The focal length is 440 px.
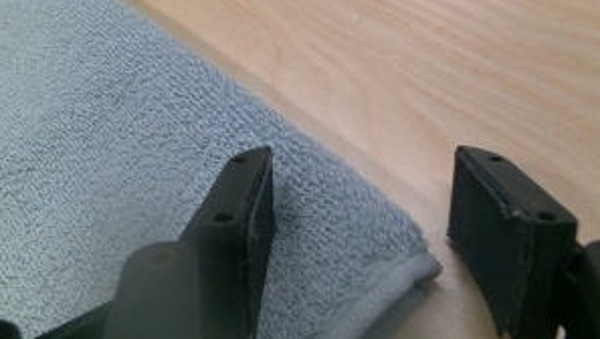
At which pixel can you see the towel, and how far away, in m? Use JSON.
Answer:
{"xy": [49, 116], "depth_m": 0.172}

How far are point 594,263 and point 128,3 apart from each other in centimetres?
20.0

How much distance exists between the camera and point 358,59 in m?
0.14

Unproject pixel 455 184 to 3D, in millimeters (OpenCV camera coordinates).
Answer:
(33, 3, 92)

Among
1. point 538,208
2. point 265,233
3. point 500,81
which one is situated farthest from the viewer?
point 500,81

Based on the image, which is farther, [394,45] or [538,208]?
[394,45]

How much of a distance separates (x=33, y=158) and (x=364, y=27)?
129 millimetres

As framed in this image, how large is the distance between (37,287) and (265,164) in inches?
3.24

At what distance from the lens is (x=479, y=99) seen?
126mm

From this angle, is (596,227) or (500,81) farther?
(500,81)

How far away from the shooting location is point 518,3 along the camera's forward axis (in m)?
0.14

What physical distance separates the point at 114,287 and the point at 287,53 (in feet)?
0.30

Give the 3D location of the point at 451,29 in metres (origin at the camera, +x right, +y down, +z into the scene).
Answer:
(0.050, -0.046, 0.140)

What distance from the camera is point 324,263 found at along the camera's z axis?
0.10 metres

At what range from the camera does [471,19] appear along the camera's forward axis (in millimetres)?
140

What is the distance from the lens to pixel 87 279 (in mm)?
124

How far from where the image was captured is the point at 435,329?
0.11m

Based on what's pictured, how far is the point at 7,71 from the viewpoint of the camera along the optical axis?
19.0cm
